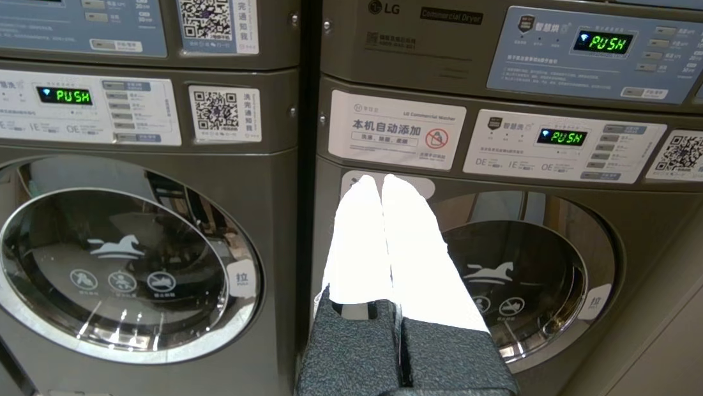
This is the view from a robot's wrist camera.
How far away from the viewer does the beige wall seen at (x=689, y=333) sit? Maybe 93.3 centimeters.
If you stretched a string from the beige wall seen at (x=689, y=333) straight to point (x=358, y=48), how long would it be? It comes to 97.3 centimeters.
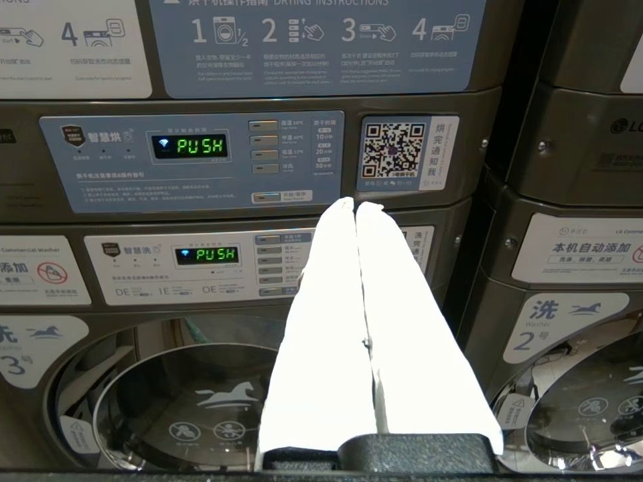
How far away from the viewer does point (x=254, y=180) sit? Maybe 45.2 centimeters.
If you stretched a string from the control panel seen at (x=193, y=161) straight to the washer door seen at (x=200, y=401), how long would it be? It comes to 43.4 centimeters.
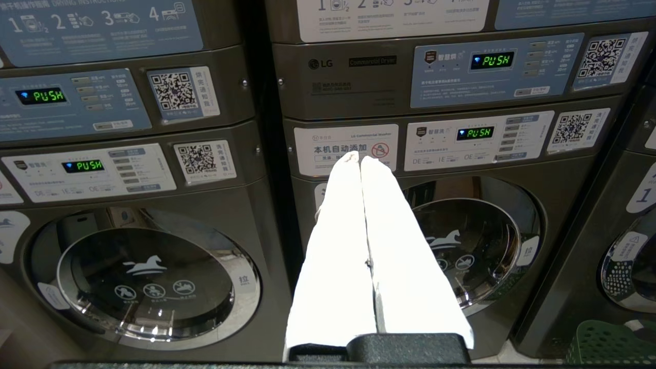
How far away from the viewer does point (x=489, y=42) sit? Maybe 53.8 centimeters.
If you stretched a string from point (x=209, y=282) straight to the green laundry basket seen at (x=612, y=341), how long would it be? It comes to 118.9 centimeters.
